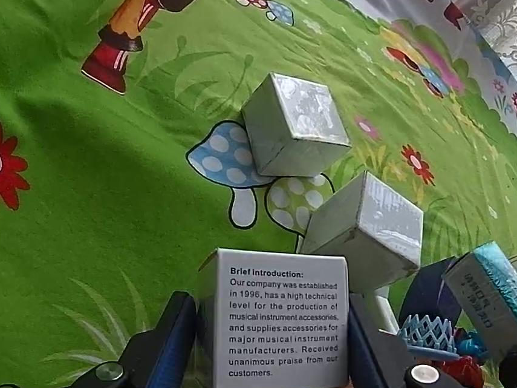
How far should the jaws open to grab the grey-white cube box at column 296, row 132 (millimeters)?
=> 49 mm
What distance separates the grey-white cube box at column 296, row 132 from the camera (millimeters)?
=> 170 mm
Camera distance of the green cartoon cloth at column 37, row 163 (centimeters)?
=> 13.2 cm
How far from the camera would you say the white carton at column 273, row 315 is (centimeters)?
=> 9.8 cm
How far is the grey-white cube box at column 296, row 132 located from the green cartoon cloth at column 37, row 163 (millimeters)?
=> 115 mm
